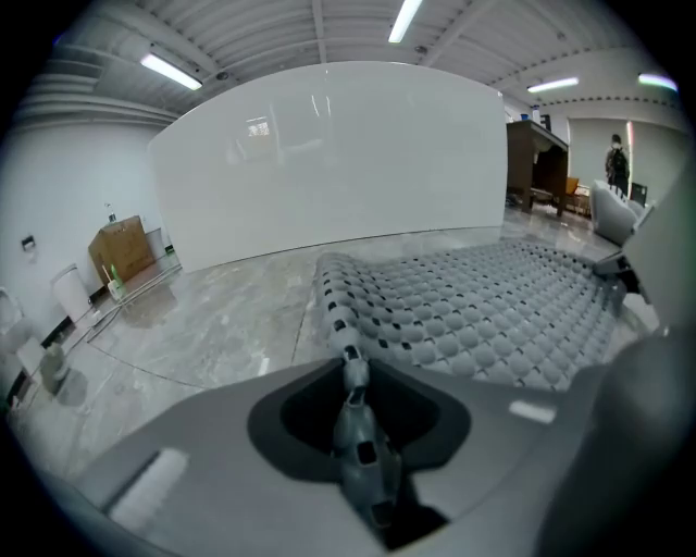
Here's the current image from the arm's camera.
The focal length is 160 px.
- Tell me the distance from the viewpoint to the big white wall @ [327, 164]. Round it.
- Roughly 40 cm from the viewpoint.
- Find the depth of point [334, 152]. Round it.
- Maybe 39 cm.
- Hey, which is nearer the camera, point [492, 225] or point [257, 135]?
- The nearer one is point [257, 135].
- Point [492, 225] from point [318, 159], distance? Round it.
- Around 67 cm.
- How far from the camera would you say point [400, 138] is? Round it.
- Its depth is about 38 cm.
- In this picture, how far from the camera is point [227, 347]? Round it.
- Depth: 18 cm.
